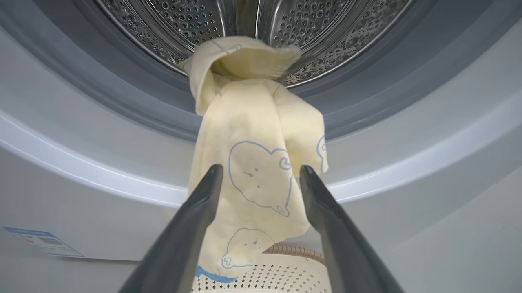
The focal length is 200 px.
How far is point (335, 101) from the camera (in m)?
0.177
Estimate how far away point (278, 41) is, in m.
0.439
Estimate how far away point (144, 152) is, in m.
0.178
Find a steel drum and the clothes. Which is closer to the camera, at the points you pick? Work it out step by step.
Steel drum: pixel (326, 24), depth ≈ 42.9 cm
Clothes: pixel (253, 162), depth ≈ 16.0 cm
Comparison: 16.0 < 42.9
Answer: clothes
